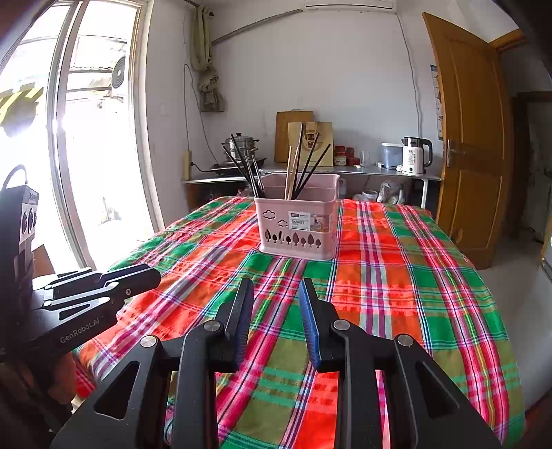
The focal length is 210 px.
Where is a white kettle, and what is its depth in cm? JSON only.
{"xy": [413, 150], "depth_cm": 101.4}
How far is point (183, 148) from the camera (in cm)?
148.8
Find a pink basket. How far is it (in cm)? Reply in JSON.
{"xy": [302, 226], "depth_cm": 37.1}
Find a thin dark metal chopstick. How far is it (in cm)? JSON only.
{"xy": [299, 187], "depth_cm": 38.6}
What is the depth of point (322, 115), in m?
1.507
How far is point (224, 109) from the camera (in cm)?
169.7
